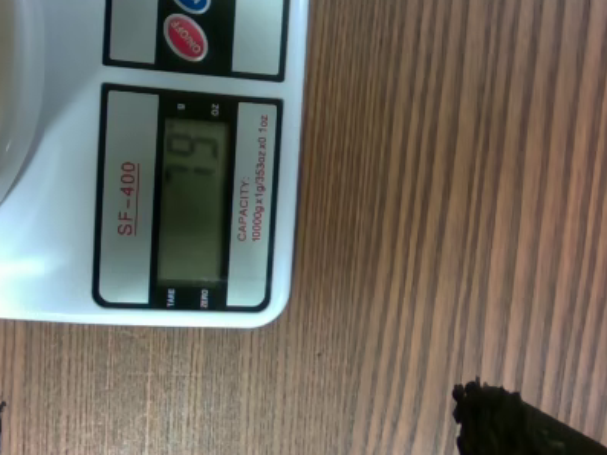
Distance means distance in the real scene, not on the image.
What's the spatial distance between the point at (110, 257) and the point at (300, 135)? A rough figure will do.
roughly 8 centimetres
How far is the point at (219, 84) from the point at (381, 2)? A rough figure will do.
roughly 7 centimetres
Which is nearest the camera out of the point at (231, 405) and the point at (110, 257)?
the point at (110, 257)
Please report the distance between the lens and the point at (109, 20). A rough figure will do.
roughly 14 centimetres
